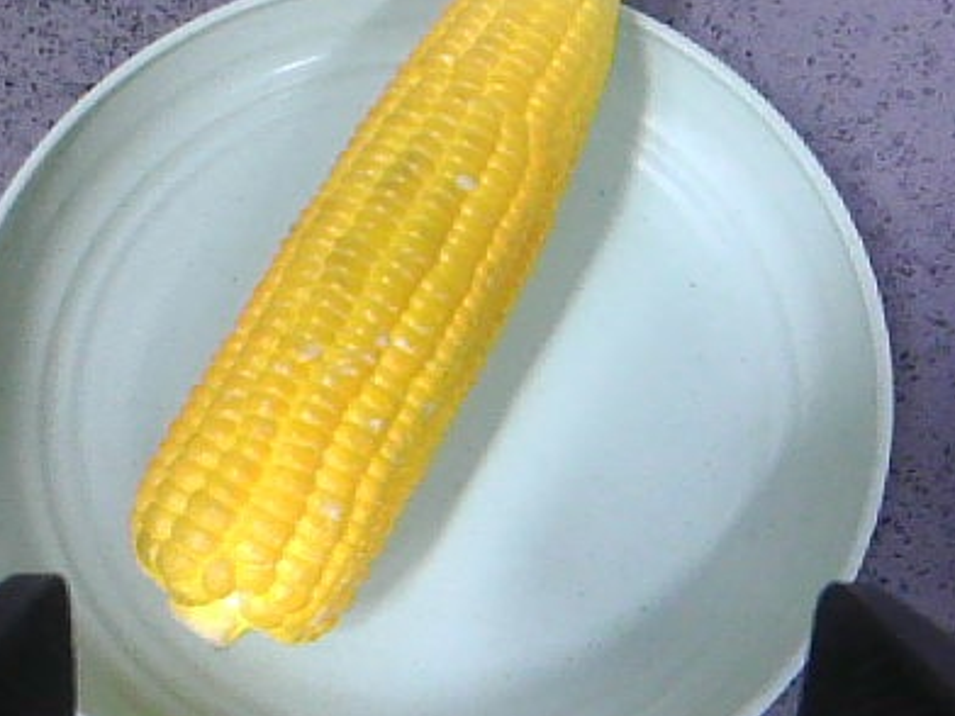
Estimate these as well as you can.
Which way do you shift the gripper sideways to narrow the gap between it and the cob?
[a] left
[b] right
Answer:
a
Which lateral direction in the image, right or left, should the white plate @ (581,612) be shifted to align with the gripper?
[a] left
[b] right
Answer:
a
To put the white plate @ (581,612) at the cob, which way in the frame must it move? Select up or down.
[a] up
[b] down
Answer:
a
